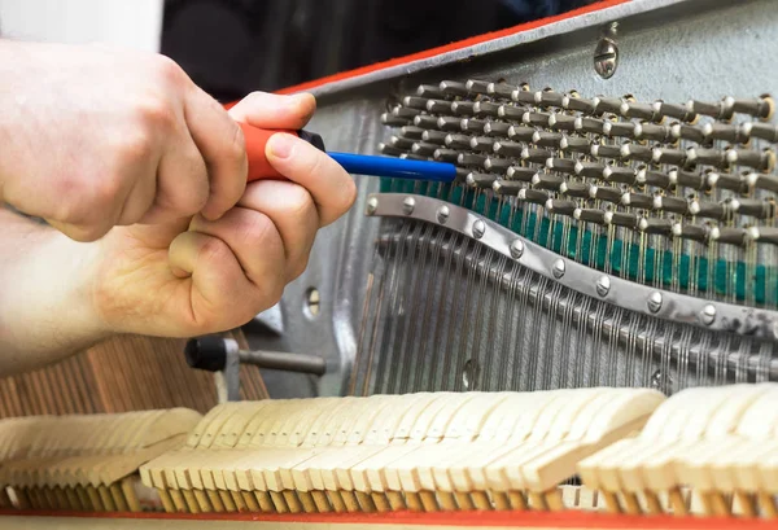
[INFO] measured depth of the red tool handle at <258, 152> (cm): 102.5
[INFO] the piano tuning pin at <751, 106> range from camera (cm): 99.8
[INFO] the surface at <471, 223> distance from viewpoint (cm): 120.3
[INFO] which farther the blue tool shaft at <396, 167> vs the surface at <733, 153>: blue tool shaft at <396, 167>
[INFO] the surface at <5, 336> distance from viewpoint (cm): 128.2
[INFO] estimated depth of the surface at <568, 296> (cm): 111.5
